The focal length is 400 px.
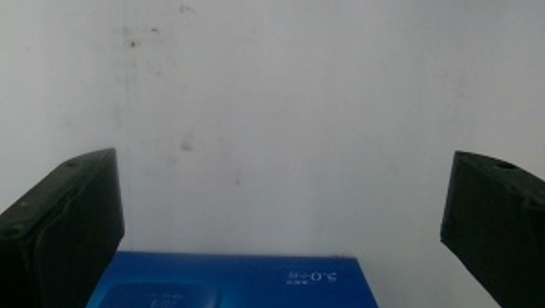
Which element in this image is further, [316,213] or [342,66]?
[316,213]

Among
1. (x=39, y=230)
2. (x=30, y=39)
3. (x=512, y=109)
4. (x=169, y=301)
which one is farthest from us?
(x=512, y=109)

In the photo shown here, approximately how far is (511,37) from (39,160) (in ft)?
1.060

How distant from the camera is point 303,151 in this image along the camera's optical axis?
27.1 cm

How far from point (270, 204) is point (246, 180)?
0.078ft

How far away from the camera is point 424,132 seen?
271mm

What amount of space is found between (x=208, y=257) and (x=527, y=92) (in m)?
0.239

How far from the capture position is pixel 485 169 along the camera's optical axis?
0.275 ft

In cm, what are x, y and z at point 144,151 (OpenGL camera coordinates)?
(-8.8, 0.2, -26.7)

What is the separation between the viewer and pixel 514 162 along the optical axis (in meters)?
0.278

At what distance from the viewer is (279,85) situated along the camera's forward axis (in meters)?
0.260

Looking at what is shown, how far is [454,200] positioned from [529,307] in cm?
2.5

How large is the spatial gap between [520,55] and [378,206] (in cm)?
13.1

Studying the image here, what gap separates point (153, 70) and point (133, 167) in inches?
2.69

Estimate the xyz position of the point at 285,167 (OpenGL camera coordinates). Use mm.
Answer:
(8, -9, -273)

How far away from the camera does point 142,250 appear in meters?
0.284

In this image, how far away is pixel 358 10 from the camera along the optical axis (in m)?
0.252

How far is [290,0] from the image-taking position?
0.817ft

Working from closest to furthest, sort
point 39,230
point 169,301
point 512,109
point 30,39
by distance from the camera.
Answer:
1. point 39,230
2. point 169,301
3. point 30,39
4. point 512,109

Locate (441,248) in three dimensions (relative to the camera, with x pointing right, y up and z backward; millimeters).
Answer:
(118, -66, -290)

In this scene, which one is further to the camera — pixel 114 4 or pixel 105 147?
pixel 105 147

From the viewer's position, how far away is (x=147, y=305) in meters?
0.222
